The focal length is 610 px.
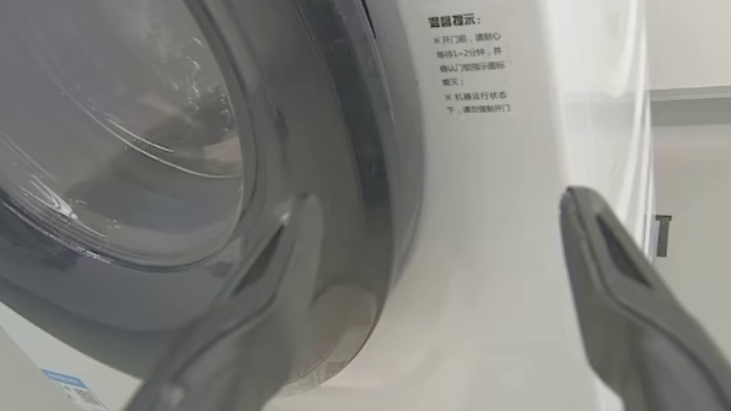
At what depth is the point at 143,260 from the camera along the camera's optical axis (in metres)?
0.466

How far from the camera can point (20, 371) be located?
95.6cm

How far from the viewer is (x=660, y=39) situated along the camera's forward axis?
779 millimetres

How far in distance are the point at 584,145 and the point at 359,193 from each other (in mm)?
112

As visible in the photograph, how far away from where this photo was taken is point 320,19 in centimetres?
21.4

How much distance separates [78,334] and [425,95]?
0.364 meters

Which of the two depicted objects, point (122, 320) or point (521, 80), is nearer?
point (521, 80)

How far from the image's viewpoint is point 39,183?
489mm

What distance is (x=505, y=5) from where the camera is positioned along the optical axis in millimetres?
222

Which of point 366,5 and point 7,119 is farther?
point 7,119

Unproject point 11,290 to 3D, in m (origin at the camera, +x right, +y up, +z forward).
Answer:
(-0.269, -0.063, 0.509)

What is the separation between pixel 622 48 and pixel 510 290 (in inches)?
8.10

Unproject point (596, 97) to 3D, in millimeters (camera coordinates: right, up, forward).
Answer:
(124, 57, 310)

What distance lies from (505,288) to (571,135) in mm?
101

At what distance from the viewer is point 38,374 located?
3.074 ft

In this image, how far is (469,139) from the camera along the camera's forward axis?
0.883ft

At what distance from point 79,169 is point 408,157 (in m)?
0.305

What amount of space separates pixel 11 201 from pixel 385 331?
30.7 centimetres

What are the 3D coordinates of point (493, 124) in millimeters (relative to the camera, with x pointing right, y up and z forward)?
(56, 35, 260)

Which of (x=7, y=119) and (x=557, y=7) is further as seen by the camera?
(x=7, y=119)

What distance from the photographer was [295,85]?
24.1 centimetres
